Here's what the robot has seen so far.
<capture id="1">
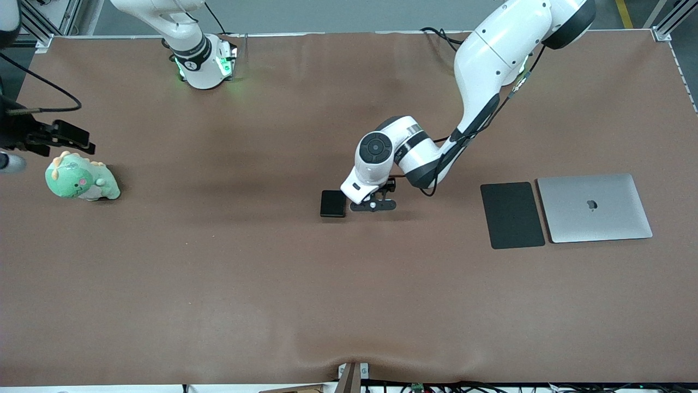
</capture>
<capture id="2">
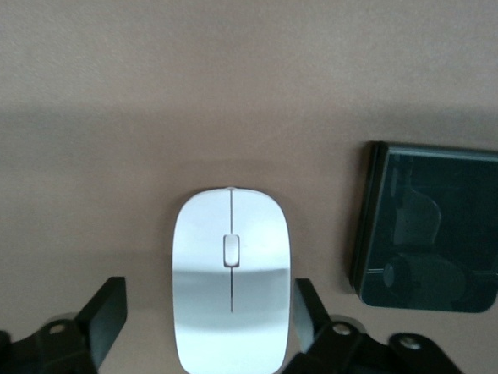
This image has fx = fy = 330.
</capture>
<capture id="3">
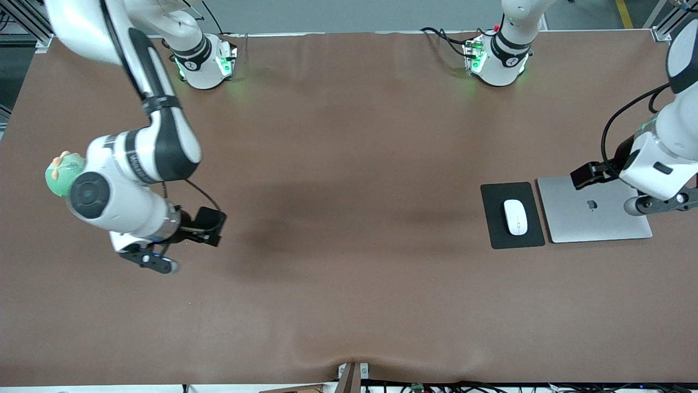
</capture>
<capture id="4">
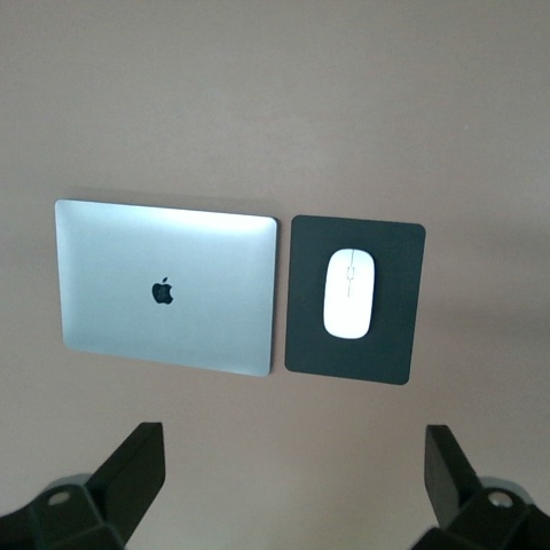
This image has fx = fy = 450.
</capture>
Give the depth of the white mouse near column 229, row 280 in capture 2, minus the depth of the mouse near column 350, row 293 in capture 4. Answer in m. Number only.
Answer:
-0.394
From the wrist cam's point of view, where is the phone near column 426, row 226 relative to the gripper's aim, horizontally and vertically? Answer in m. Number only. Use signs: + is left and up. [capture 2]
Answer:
-0.103, +0.040
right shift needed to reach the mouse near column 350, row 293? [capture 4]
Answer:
yes
